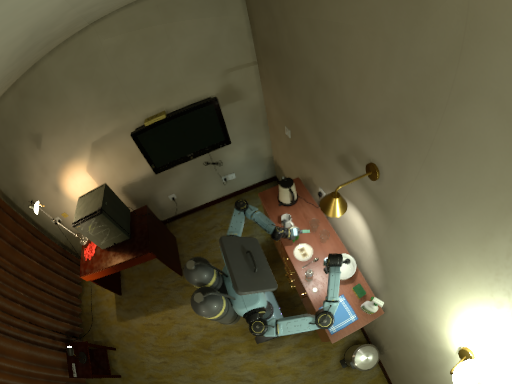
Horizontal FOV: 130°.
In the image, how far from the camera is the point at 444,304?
649 mm

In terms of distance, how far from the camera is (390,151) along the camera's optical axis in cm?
79.3

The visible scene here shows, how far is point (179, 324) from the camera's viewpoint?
6.915ft

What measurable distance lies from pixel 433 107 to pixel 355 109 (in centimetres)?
43.1

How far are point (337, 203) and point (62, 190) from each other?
283.1cm

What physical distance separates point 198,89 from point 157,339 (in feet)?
8.833

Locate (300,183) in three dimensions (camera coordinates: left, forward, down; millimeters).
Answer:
(-409, 2041, -78)

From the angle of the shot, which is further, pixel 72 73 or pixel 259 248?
pixel 72 73

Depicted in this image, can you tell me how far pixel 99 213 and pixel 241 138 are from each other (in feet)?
5.470

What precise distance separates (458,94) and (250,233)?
8.280 ft

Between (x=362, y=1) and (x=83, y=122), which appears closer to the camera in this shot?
(x=362, y=1)

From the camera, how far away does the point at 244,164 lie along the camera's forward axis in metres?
2.771

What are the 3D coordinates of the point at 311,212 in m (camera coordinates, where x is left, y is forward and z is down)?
(-0.462, 1.831, 0.171)

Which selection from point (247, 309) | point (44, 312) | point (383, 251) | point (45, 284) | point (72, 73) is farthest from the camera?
point (45, 284)

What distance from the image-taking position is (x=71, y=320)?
1.950 m

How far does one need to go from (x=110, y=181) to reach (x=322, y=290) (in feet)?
7.859

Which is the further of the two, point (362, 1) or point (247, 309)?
point (247, 309)

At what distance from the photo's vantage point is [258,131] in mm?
2484

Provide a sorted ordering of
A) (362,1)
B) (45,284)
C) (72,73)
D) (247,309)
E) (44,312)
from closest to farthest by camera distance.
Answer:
(362,1) < (247,309) < (72,73) < (44,312) < (45,284)

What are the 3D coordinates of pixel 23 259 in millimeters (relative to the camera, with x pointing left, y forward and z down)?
(2776, 1560, 806)

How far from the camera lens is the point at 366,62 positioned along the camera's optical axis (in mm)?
693

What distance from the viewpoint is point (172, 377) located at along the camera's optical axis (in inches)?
67.36

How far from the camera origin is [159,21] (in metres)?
1.312
